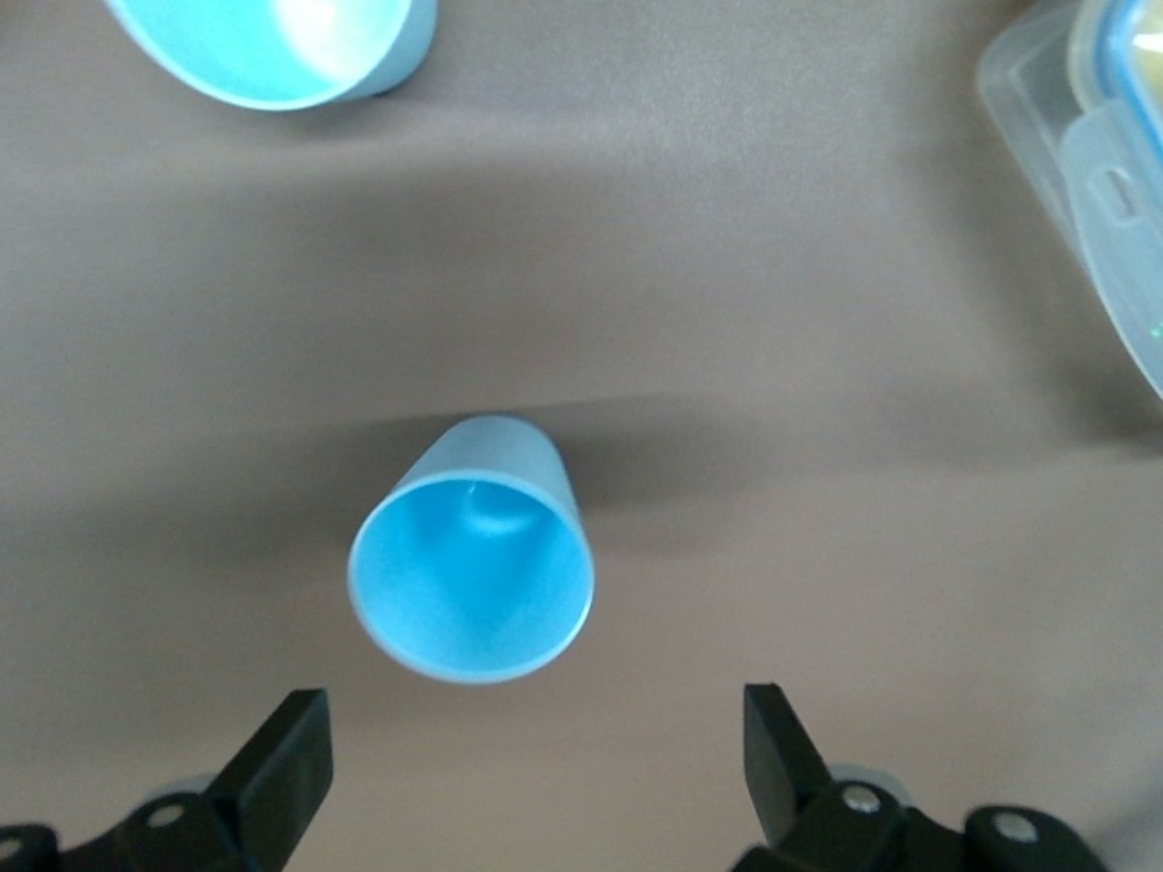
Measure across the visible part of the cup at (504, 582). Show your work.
Real size ~ 7.3 cm
Opposite edges: (401, 479), (567, 645)
Size in the image = sqrt((567 - 401)**2 + (645 - 479)**2) = 235 px
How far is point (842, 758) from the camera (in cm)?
36.0
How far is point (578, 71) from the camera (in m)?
0.245
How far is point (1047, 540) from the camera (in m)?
0.315
